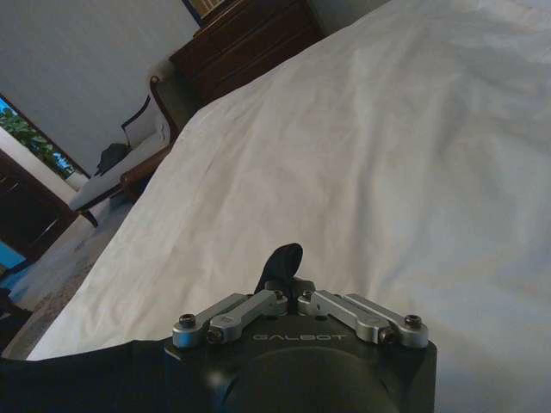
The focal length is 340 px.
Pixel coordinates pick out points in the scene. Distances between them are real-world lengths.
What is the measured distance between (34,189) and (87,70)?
2.016m

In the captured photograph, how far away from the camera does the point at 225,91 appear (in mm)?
2830

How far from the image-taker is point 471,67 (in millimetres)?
481

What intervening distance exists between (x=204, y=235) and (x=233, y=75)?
2475mm

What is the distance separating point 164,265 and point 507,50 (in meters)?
0.638

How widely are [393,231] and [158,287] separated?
0.372 meters

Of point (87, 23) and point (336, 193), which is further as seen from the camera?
point (87, 23)

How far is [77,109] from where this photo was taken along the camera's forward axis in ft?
12.022

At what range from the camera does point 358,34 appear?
996mm

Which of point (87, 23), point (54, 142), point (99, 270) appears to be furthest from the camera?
point (54, 142)

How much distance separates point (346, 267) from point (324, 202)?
0.390 ft

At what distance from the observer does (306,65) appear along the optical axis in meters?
1.030

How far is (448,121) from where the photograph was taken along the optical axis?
1.351 feet

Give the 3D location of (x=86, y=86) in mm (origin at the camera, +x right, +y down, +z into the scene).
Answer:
(-1931, -1283, 3487)

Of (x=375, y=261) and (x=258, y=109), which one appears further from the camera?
(x=258, y=109)

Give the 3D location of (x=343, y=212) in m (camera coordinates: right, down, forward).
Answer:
(0.090, 0.005, 0.426)

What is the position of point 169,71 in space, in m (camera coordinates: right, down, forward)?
(-0.836, -1.122, 2.736)

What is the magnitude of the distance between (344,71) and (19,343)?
3.077m

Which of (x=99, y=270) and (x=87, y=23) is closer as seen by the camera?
(x=99, y=270)

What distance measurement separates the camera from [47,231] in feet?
14.435

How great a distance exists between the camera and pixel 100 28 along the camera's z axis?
312.3cm

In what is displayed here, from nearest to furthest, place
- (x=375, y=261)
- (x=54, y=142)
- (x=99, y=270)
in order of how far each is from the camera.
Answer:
(x=375, y=261), (x=99, y=270), (x=54, y=142)

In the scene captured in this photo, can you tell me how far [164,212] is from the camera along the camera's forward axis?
79.6 centimetres
